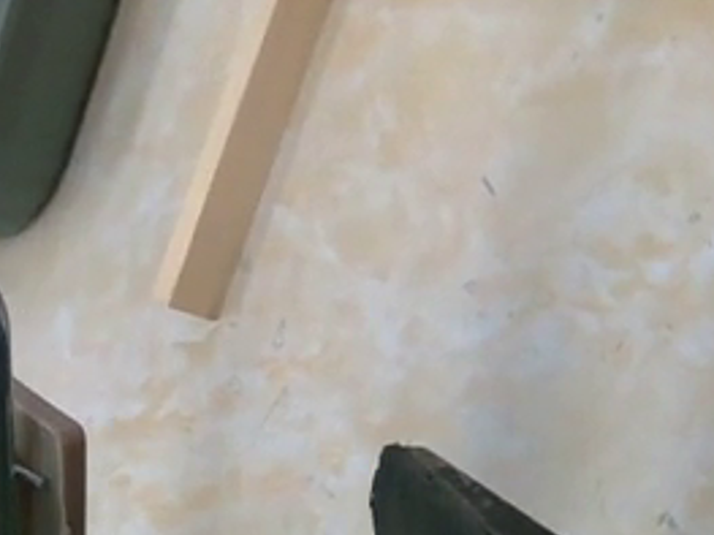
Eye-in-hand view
[request] Which of the two, the spot at pixel (490, 522) or the spot at pixel (579, 101), is further from the camera?
[reply] The spot at pixel (579, 101).
[request] How far is the spot at pixel (237, 487) from where the picture was taken? In inches, please.
[reply] 15.7 inches.
[request] Can you measure the spot at pixel (490, 522) to the spot at pixel (6, 69)? In inches, please.
[reply] 16.2 inches.
[request] Report the depth value at the spot at pixel (278, 346). In inches, please.
[reply] 15.9 inches.
[request] Quick one: the spot at pixel (313, 338) nearer the lens than the spot at pixel (677, 262)?
[reply] No.
[request] Checking: how far is the spot at pixel (6, 69) from my camera right now? In inches, please.
[reply] 18.9 inches.
